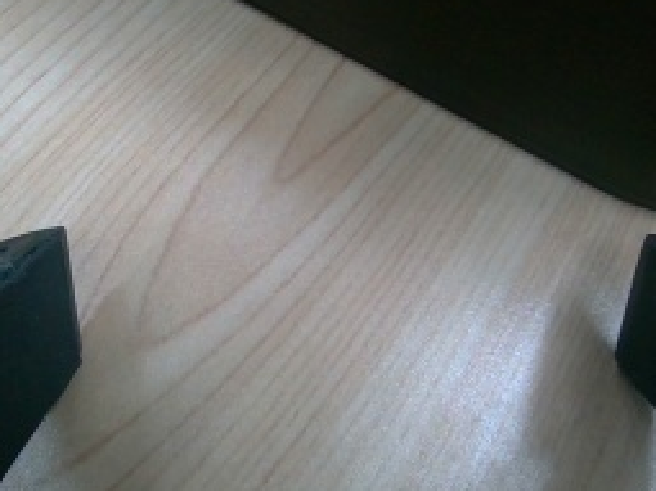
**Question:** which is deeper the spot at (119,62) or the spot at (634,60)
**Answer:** the spot at (119,62)

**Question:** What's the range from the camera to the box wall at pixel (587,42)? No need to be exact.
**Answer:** approximately 87 mm

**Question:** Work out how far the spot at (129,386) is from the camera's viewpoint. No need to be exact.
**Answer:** approximately 91 mm

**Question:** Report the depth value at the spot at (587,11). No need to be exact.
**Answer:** approximately 83 mm

